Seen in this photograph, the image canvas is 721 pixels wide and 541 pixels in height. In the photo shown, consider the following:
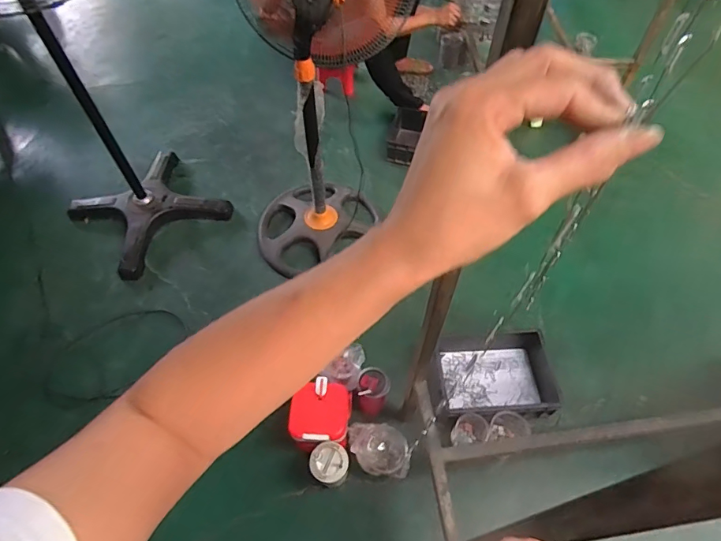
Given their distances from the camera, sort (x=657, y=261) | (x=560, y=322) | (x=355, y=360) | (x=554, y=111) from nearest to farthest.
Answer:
(x=554, y=111), (x=355, y=360), (x=560, y=322), (x=657, y=261)

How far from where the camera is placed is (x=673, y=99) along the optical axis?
206.7cm

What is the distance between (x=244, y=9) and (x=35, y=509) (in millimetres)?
1332

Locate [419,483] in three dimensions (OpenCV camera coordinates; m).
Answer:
(0.161, 0.584, 1.247)

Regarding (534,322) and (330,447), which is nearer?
(330,447)

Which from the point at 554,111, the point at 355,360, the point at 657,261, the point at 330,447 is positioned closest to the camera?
the point at 554,111

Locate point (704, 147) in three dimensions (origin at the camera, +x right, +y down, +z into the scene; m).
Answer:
(1.567, -0.562, 2.066)

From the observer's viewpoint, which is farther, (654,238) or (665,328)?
(654,238)

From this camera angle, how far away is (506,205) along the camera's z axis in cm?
19.0

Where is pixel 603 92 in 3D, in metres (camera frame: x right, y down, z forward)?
(0.106, -0.077, 0.197)

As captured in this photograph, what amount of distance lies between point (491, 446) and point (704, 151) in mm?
1904

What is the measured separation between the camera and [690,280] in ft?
6.311

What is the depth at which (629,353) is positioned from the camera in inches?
61.17

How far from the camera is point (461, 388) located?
140.5 cm

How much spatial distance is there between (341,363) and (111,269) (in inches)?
35.09

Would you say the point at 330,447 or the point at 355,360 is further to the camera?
the point at 355,360

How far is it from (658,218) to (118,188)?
2.414 meters

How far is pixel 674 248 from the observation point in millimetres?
2003

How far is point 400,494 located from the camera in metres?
1.256

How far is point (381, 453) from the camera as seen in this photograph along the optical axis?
1.180m

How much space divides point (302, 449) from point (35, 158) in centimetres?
170.3

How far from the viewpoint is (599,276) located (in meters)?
1.870

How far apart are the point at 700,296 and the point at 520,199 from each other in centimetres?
214.1
